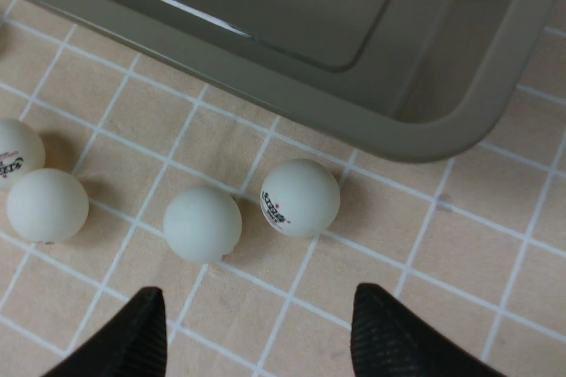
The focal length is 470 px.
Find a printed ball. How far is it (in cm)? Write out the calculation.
Pixel: (300, 198)
Edge pixels: (260, 191), (339, 204)
Apparent size = sqrt((339 - 260)**2 + (204 - 191)**2) = 80 px
Physical size ~ 3.9 cm
Distance from the camera = focal length * physical size / apparent size = 470 * 3.9 / 80 = 22.9 cm
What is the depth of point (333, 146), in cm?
26.5
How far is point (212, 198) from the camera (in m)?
0.231
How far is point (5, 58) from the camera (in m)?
0.301
